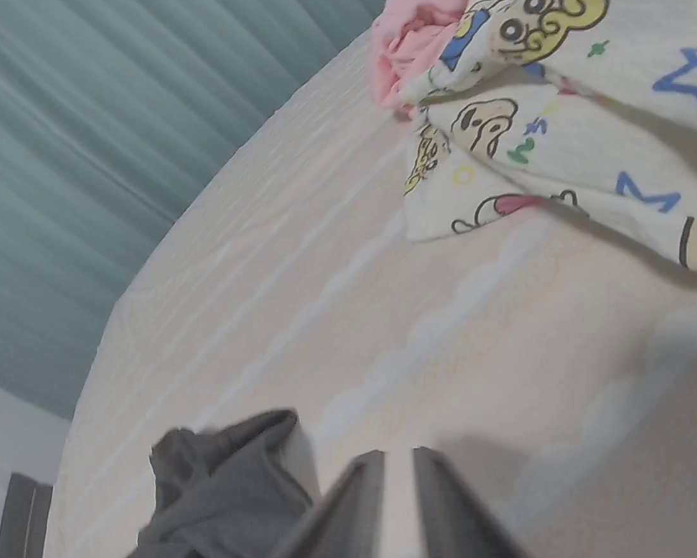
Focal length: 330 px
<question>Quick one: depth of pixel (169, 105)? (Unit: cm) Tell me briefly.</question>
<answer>Roughly 112.1 centimeters from the viewpoint.</answer>
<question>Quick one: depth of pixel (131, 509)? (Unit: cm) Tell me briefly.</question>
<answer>Roughly 23.3 centimeters from the viewpoint.</answer>
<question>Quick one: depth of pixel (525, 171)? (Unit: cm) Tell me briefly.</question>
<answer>Roughly 10.8 centimeters from the viewpoint.</answer>
